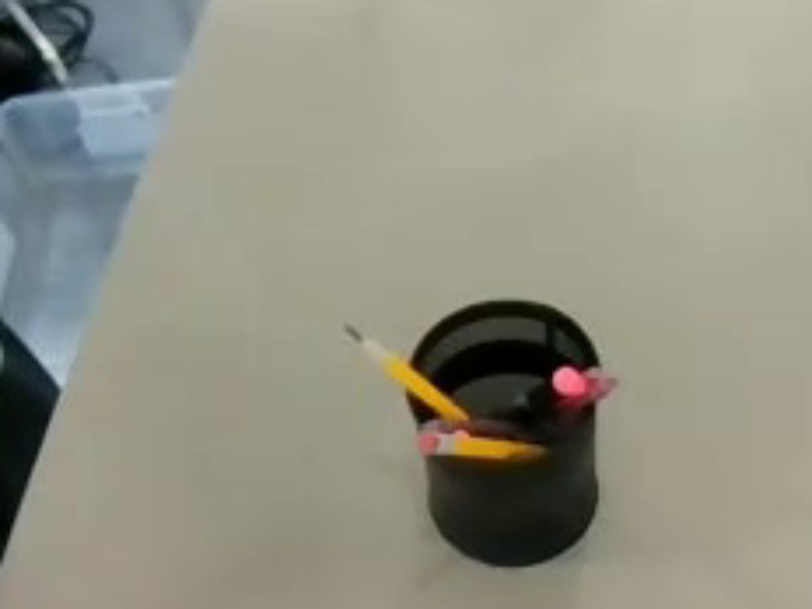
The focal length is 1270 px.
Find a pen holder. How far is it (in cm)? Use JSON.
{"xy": [516, 512], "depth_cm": 55.5}
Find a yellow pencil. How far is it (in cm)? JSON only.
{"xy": [421, 390], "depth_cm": 54.3}
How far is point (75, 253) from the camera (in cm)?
197.6
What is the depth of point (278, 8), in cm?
82.3
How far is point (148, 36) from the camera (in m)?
2.27
